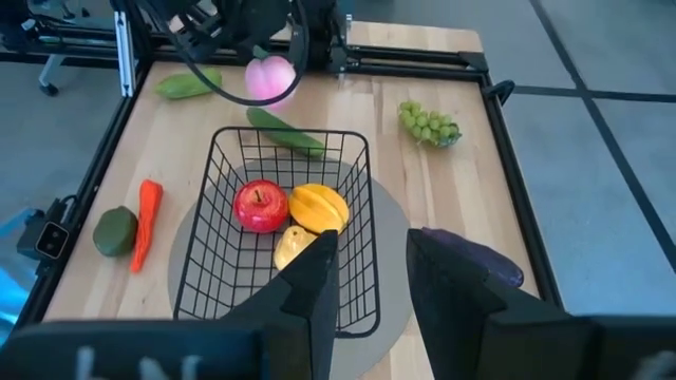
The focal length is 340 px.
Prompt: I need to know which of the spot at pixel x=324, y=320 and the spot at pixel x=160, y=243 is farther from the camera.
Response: spot at pixel x=160, y=243

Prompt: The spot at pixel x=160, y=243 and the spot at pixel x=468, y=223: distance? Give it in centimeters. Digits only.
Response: 50.6

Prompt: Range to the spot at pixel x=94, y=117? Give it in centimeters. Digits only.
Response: 168.3

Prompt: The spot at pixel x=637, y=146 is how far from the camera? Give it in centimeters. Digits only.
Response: 187.6

